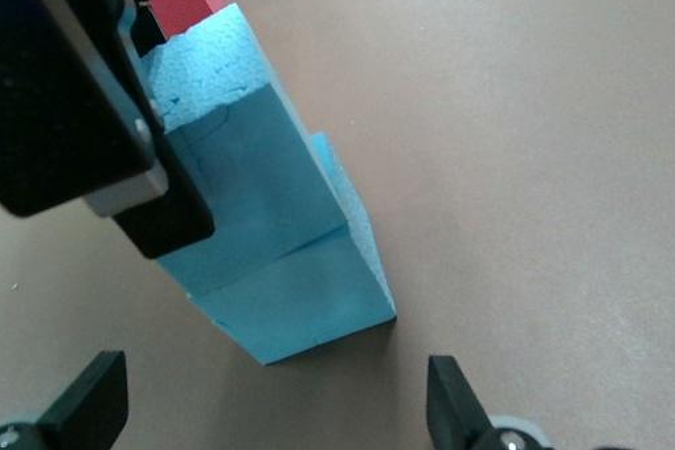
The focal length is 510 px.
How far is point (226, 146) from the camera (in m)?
0.137
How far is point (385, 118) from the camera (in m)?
0.291
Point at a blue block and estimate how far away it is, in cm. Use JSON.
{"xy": [240, 140], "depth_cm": 13.7}
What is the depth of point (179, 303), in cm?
25.9
